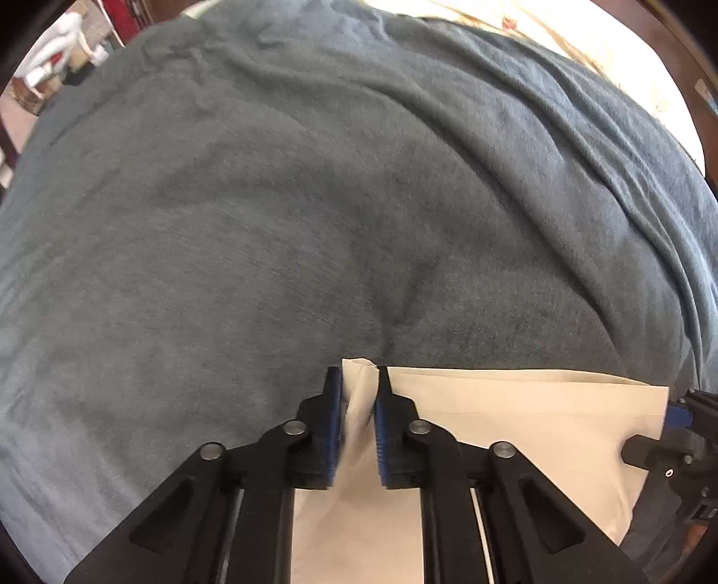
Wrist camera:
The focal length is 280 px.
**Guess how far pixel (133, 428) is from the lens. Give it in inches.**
I'd estimate 4.2 in.

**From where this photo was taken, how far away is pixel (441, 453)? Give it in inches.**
I'd estimate 2.6 in.

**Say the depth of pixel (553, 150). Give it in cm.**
Somewhere near 15.5 cm.

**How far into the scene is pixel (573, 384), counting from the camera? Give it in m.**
Roughly 0.107 m from the viewpoint.

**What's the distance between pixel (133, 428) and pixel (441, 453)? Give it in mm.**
About 158 mm, straight-line.

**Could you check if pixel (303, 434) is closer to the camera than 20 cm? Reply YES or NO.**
YES.

